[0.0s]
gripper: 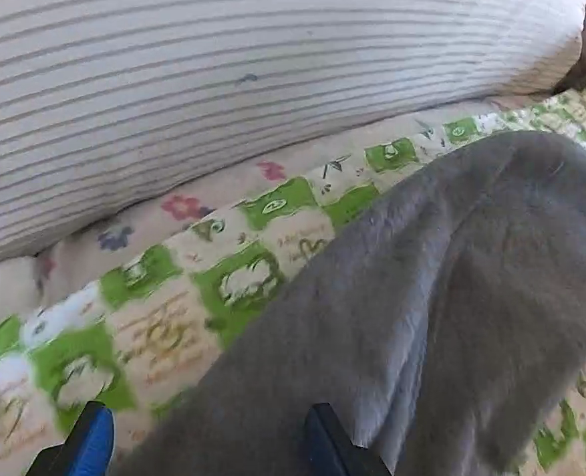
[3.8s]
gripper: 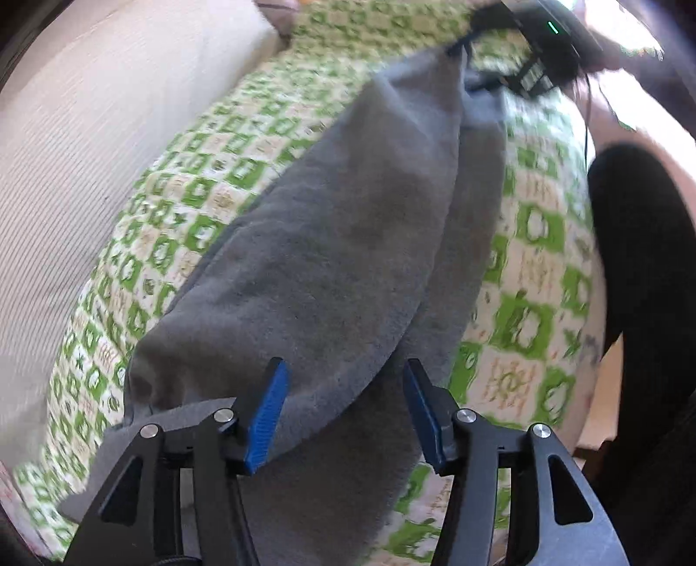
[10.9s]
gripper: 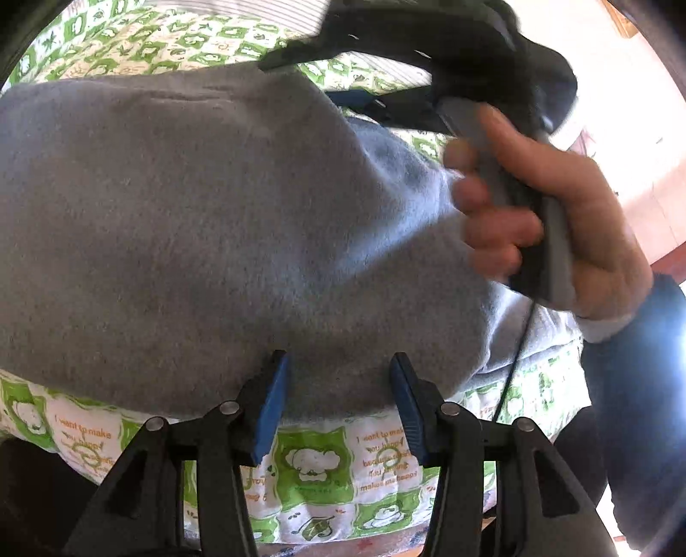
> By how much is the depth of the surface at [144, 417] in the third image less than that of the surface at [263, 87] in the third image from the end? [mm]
129 millimetres
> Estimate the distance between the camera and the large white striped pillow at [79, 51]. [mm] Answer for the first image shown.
131 millimetres
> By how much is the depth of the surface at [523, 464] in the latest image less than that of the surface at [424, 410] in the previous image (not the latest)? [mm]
36 millimetres
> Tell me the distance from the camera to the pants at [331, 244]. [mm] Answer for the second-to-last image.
170 millimetres
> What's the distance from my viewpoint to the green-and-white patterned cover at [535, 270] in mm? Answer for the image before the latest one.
145 millimetres
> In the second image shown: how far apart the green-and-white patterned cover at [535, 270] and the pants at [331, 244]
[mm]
137 millimetres
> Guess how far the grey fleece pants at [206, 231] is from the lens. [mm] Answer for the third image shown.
106 millimetres
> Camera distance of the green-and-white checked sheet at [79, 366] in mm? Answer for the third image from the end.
139 millimetres
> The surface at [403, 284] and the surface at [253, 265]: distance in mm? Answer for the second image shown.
98 millimetres
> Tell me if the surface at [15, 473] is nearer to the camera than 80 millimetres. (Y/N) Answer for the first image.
N
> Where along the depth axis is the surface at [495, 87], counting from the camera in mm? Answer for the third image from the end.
372 millimetres
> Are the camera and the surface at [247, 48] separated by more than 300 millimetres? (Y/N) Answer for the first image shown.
N
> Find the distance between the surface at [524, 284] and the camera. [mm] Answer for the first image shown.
185 millimetres
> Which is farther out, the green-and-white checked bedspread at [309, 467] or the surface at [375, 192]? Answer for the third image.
the surface at [375, 192]
